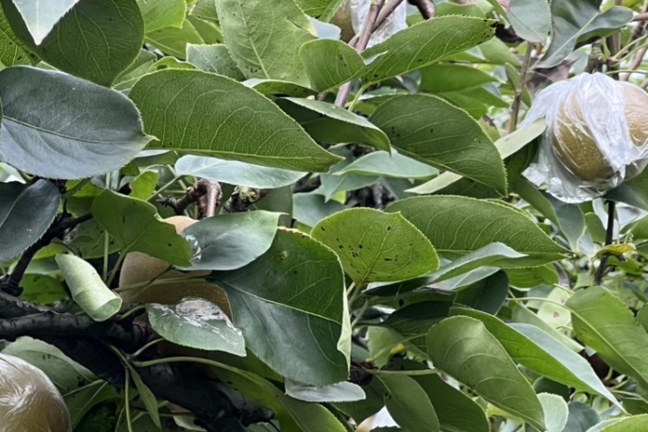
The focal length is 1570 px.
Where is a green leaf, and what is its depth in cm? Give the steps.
Pixel: (224, 121)
Edges: (134, 89), (337, 161)
Apparent span = √((337 - 134)² + (161 - 89)²) = 215 px
Physical span ≈ 11.2 cm
Distance = focal length × physical span / apparent span = 1570 × 11.2 / 215 = 81.8 cm
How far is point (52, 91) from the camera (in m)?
0.797
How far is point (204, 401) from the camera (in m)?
0.946
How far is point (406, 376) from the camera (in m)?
0.960
